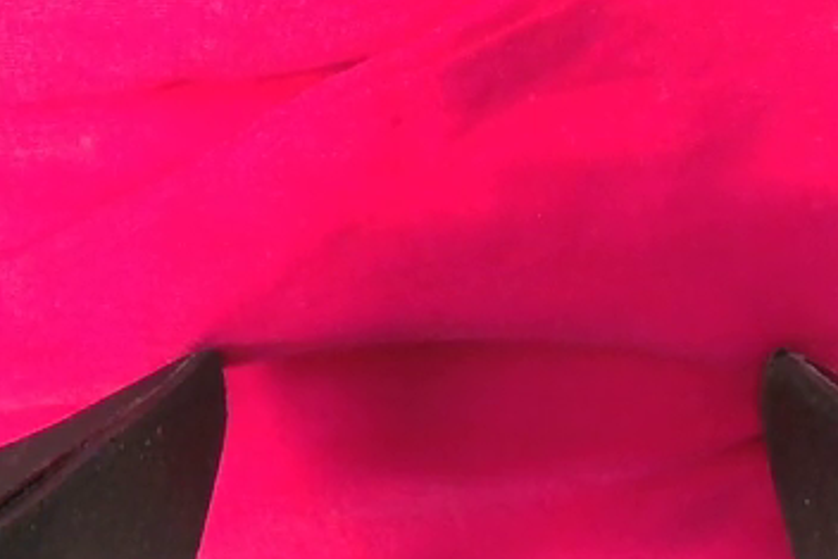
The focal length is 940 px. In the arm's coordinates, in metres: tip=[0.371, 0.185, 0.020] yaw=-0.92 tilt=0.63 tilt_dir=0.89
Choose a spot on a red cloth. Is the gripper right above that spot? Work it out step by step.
Red cloth: at (498, 60)
Going straight down, the gripper lands at: (494, 371)
Offset right in the image ≈ 0.000 m
Offset up in the image ≈ 0.050 m
Image right, in the arm's axes = (cos(yaw), sin(yaw)) = (cos(-0.92), sin(-0.92)) = (0.606, -0.796)
Image up, in the arm's axes = (-sin(yaw), cos(yaw)) = (0.796, 0.606)
Move = offset right × image right + offset up × image up = 0.000 × (0.606, -0.796) + 0.050 × (0.796, 0.606) = (0.040, 0.030) m
Goal = tip + move = (0.371, 0.185) + (0.040, 0.030) = (0.411, 0.215) m
Distance to move = √(0.040² + 0.030²) = 0.050 m
Lined up (within 0.02 m)? 0.050 ≥ 0.02, so no
